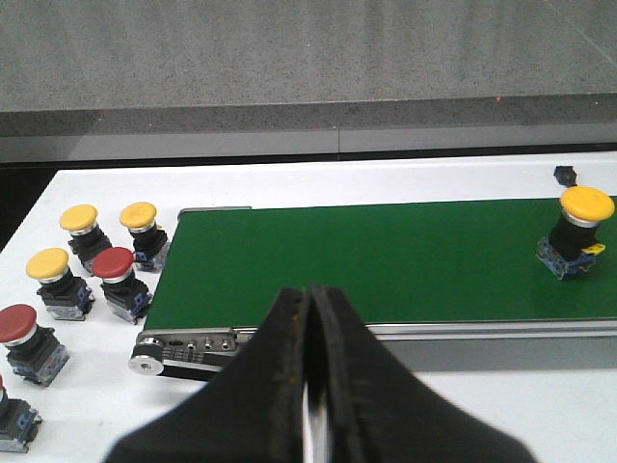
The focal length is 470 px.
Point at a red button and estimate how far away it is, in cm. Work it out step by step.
Location: (114, 260)
Edges: (93, 262), (132, 262)
Size in pixels = 132 − 93 = 39 px
Real size ≈ 3.7 cm
Distance from the camera = focal length × real size ÷ size in pixels = 470 × 3.7 ÷ 39 = 44.6 cm
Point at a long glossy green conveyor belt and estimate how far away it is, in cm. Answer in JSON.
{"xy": [438, 262], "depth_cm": 43.2}
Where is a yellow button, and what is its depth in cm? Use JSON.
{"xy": [48, 264], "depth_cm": 44.8}
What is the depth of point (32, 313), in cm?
40.6
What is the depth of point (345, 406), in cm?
6.8
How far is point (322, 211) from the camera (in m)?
0.494
